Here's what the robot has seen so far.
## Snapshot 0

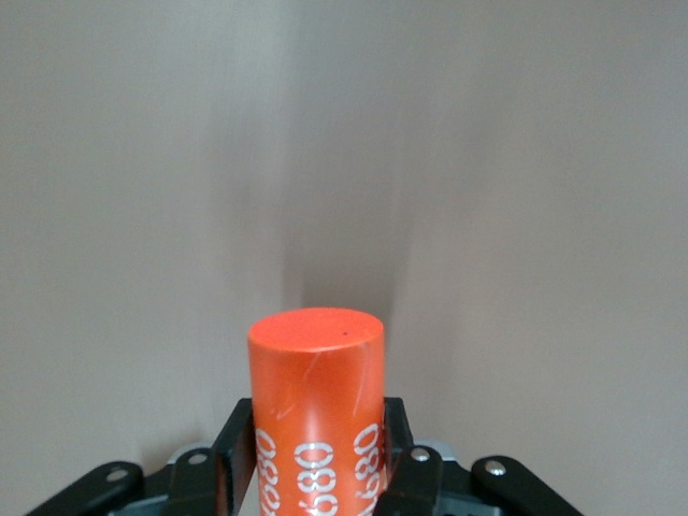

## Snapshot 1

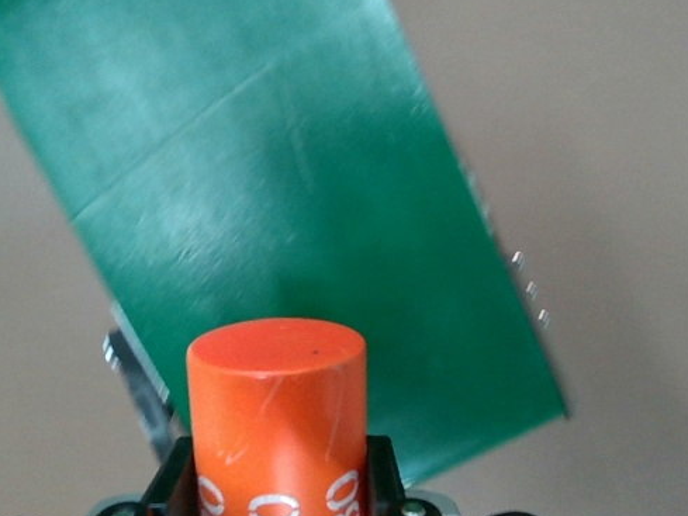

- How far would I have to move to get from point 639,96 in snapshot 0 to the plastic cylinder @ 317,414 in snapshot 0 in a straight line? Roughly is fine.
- 232 mm
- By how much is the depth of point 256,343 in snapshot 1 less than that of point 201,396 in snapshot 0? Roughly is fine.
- 78 mm
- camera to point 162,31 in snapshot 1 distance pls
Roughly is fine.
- 201 mm
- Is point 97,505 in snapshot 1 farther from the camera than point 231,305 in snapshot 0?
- Yes
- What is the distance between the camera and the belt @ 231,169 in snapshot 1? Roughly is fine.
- 210 mm
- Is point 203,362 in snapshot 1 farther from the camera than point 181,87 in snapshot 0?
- No
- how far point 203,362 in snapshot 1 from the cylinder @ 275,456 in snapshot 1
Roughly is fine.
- 26 mm
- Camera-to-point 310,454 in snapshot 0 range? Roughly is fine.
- 120 mm
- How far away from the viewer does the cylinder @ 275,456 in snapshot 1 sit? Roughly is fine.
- 118 mm
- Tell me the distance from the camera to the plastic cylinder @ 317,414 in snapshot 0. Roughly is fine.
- 118 mm
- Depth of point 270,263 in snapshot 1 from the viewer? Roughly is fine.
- 217 mm
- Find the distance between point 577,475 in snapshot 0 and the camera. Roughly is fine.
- 249 mm
